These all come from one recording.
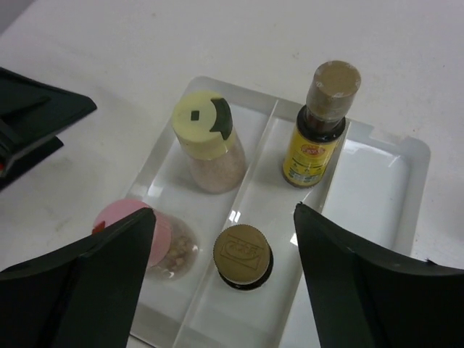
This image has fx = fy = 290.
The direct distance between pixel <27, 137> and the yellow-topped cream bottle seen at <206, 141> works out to 4.6 in.
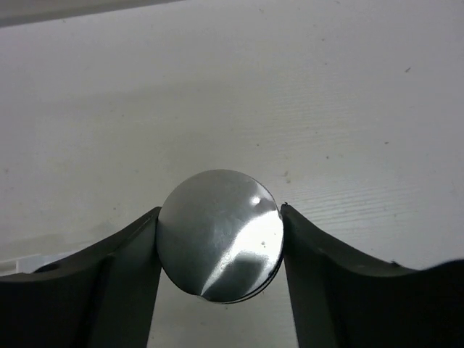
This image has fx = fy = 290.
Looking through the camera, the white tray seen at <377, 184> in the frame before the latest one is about 11.9 in away.
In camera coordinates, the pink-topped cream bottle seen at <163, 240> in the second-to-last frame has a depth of 8.2 in.
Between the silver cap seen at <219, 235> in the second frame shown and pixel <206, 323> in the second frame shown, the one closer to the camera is the silver cap seen at <219, 235> in the second frame shown.
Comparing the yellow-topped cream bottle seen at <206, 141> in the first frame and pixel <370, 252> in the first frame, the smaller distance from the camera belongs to pixel <370, 252> in the first frame.
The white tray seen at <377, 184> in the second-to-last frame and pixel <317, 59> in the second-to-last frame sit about 7.0 in from each other.
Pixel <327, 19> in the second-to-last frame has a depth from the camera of 15.2 in.
